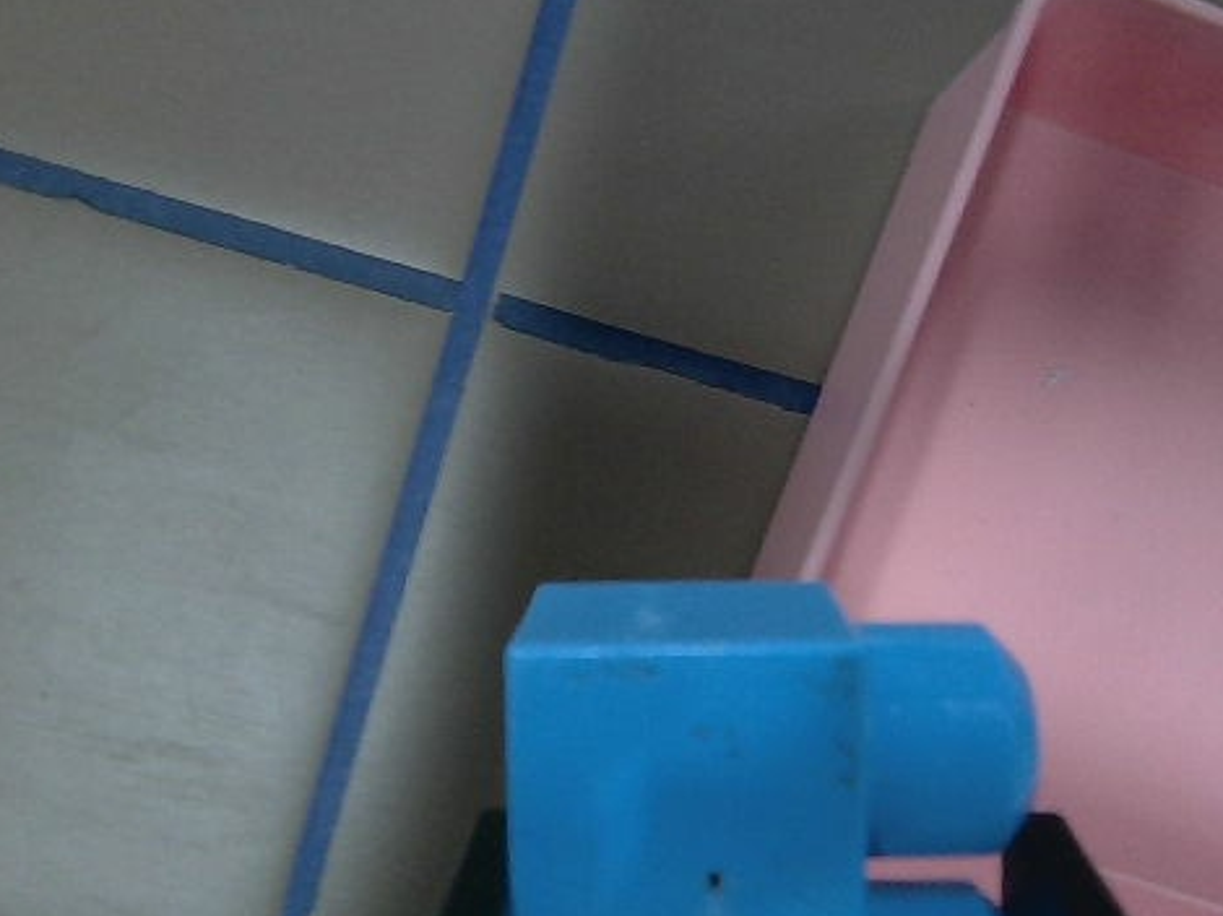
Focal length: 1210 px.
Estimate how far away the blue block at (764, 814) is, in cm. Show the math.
Real size ≈ 5.7 cm
Opposite edges: (506, 814), (1026, 814)
Apparent size = 1026 - 506 = 520 px
Depth = focal length * real size / apparent size = 1210 * 5.7 / 520 = 13.3 cm
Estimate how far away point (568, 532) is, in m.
0.380
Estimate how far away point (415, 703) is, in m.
0.383
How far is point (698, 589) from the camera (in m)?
0.151
